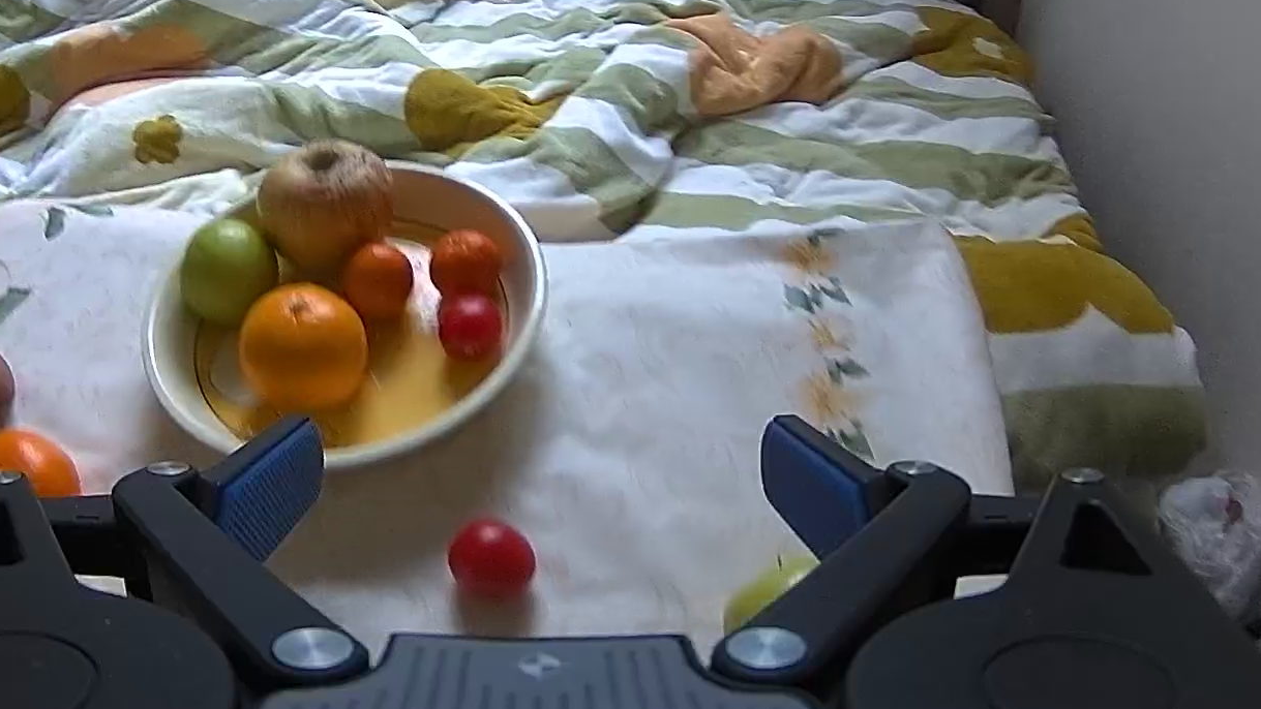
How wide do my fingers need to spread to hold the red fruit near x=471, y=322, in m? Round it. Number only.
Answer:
0.03
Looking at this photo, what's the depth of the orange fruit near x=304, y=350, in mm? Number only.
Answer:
312
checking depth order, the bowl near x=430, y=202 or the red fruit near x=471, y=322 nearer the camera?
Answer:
red fruit
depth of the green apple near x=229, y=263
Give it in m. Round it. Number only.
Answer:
0.35
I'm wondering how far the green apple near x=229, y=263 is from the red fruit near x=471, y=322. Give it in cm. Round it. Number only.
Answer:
12
